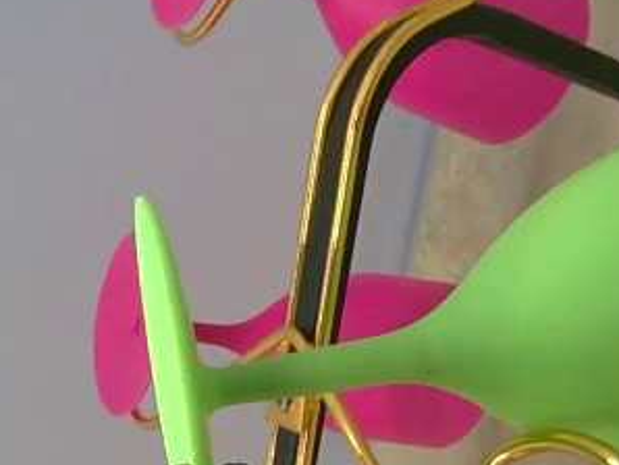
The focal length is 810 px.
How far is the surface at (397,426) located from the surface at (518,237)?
218mm
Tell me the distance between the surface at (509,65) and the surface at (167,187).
264mm
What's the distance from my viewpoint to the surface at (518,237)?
169mm
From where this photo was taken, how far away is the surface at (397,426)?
369mm
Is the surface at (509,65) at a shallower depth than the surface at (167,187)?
yep
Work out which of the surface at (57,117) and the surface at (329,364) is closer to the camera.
the surface at (329,364)
